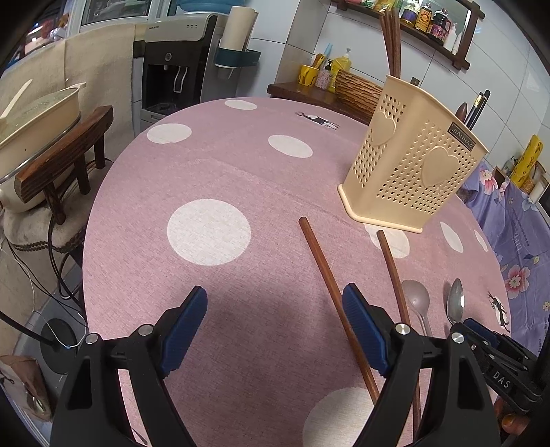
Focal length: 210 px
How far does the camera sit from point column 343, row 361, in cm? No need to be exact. 12 centimeters.
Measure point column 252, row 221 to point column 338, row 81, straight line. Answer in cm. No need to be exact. 80 centimeters.
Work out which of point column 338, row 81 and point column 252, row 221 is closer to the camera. Point column 252, row 221.
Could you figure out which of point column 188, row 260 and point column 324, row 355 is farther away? Point column 188, row 260.
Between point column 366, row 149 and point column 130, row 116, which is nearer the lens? Point column 366, row 149.
